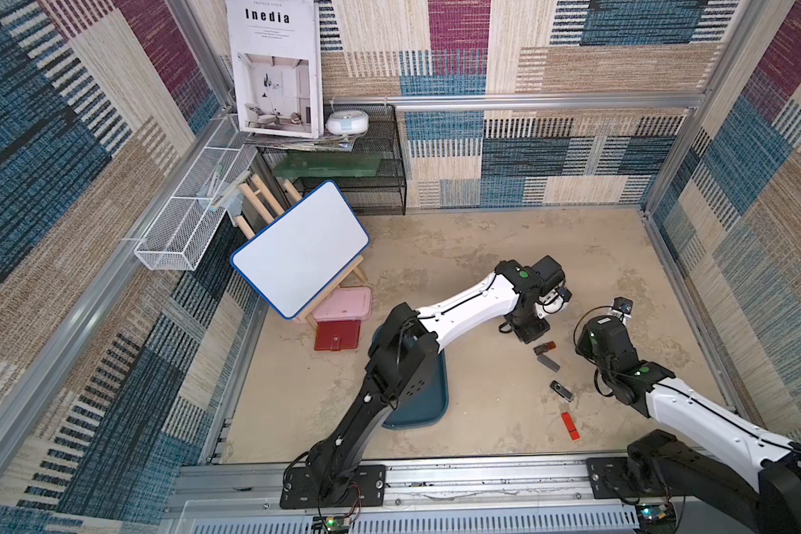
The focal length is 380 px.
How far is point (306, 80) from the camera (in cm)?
80.4
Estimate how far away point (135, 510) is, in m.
0.664
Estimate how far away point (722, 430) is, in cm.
49.4
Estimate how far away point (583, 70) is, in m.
0.927
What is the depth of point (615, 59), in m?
0.899
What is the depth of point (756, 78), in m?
0.819
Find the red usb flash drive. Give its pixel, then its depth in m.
(568, 422), 0.829 m
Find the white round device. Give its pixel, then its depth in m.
(347, 122), 0.886 m
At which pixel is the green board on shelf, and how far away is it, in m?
(293, 165), 1.011 m
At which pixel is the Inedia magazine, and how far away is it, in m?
(278, 39), 0.775 m
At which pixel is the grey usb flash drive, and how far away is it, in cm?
(542, 358), 91.2 cm
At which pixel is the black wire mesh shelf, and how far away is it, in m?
(385, 195), 1.218 m
